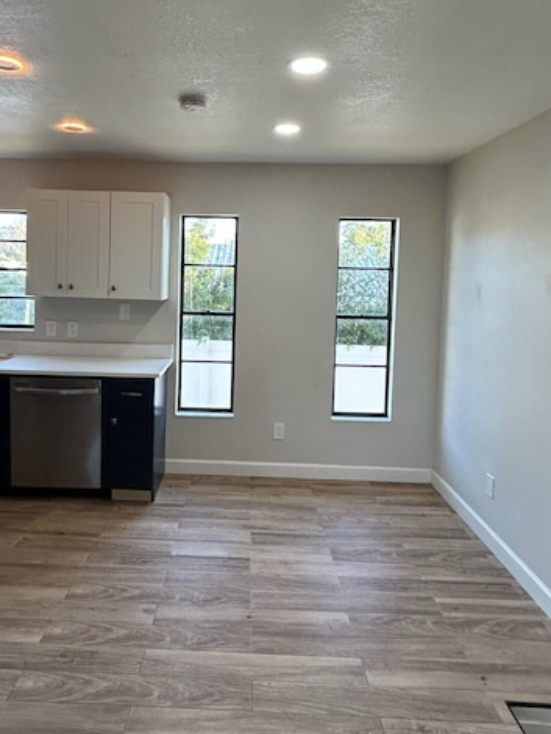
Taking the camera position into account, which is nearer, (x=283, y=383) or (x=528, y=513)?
(x=528, y=513)

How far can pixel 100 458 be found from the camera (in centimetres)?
380

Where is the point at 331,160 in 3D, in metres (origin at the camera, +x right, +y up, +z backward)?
(0.41, 1.57, -4.01)

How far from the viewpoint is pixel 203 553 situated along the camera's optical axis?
3269mm

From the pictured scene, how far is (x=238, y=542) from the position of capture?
136 inches

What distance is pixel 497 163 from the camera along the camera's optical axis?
3.37 m

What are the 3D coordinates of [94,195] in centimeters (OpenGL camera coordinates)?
(-133, 126, -378)

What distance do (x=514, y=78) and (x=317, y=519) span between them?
9.24ft

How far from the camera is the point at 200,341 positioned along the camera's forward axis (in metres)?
4.43

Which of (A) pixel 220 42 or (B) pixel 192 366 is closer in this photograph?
(A) pixel 220 42

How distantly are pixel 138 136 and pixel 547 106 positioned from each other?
2305 millimetres

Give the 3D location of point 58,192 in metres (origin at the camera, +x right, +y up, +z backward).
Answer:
(-1.59, 1.28, -3.77)

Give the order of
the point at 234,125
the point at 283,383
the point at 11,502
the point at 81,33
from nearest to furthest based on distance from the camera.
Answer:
the point at 81,33, the point at 234,125, the point at 11,502, the point at 283,383

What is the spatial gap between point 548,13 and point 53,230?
3280mm

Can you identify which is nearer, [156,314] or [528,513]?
[528,513]

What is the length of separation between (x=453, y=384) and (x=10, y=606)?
3.12m

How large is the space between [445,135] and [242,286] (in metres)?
1.83

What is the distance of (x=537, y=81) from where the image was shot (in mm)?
2376

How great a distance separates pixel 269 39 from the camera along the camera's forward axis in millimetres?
1861

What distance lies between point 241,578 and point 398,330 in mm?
2280

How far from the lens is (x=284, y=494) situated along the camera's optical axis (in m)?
4.26

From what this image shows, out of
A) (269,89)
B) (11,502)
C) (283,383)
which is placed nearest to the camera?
(269,89)

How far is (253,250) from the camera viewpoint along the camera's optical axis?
4.26 metres
